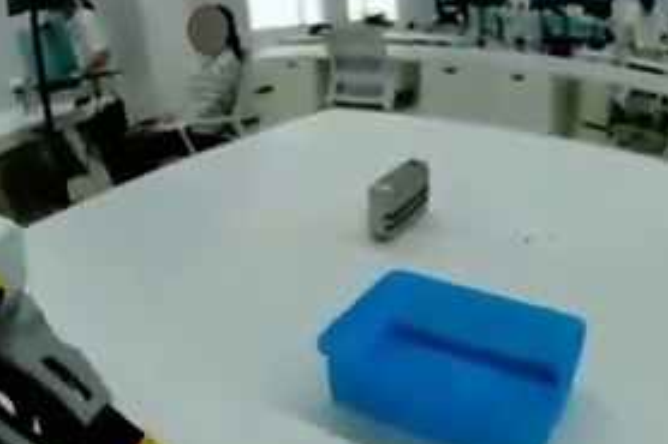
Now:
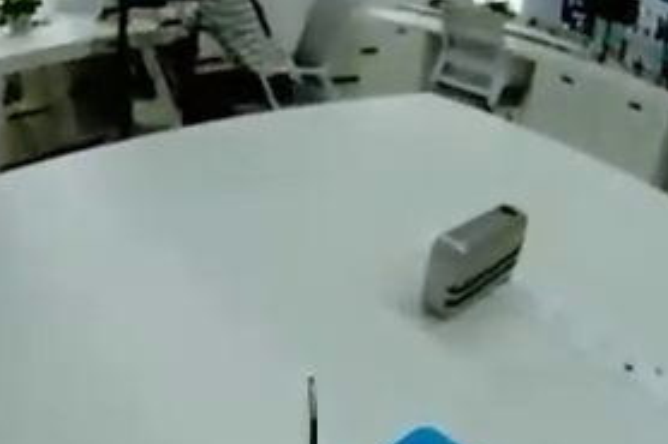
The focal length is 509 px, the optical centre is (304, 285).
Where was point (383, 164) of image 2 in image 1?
[313, 164]
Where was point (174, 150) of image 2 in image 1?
[147, 190]
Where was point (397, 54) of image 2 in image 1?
[291, 86]
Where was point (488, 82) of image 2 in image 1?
[381, 91]
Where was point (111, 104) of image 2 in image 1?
[46, 188]
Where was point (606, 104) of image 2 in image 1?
[492, 82]
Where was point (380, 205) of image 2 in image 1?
[321, 189]
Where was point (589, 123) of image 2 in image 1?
[480, 103]
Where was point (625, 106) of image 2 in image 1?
[509, 80]
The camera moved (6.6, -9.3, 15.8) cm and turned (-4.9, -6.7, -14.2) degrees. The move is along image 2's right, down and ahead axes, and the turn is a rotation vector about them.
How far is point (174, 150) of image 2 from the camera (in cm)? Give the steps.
Match in image 1: (147, 190)
Lens distortion: too large to triangulate
Estimated depth ≈ 66.7 cm
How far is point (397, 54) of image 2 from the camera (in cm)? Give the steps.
Match in image 1: (291, 86)
Lens distortion: too large to triangulate
Estimated depth ≈ 300.7 cm
